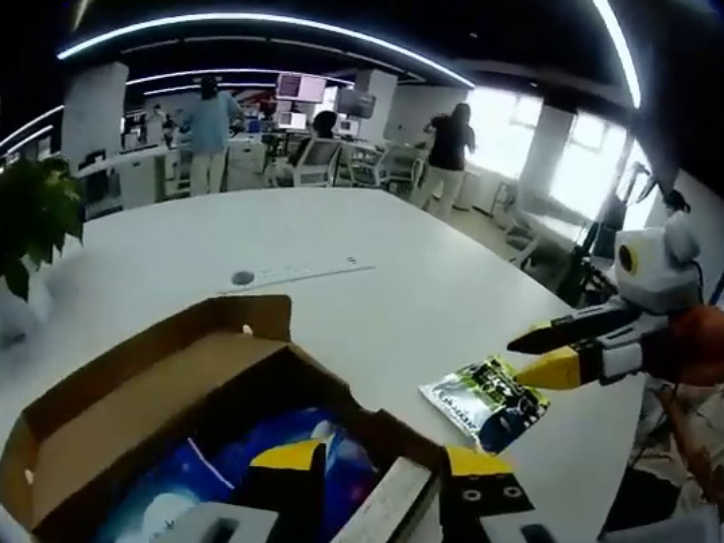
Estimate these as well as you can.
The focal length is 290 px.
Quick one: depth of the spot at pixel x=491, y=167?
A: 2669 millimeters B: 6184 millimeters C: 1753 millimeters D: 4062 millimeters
D
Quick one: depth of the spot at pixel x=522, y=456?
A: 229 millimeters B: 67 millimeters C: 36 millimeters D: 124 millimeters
A
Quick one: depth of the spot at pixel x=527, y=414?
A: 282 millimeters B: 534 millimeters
A
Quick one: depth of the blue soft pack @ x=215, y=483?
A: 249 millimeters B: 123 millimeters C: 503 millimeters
B
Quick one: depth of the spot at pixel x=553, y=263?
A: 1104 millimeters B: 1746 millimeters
B
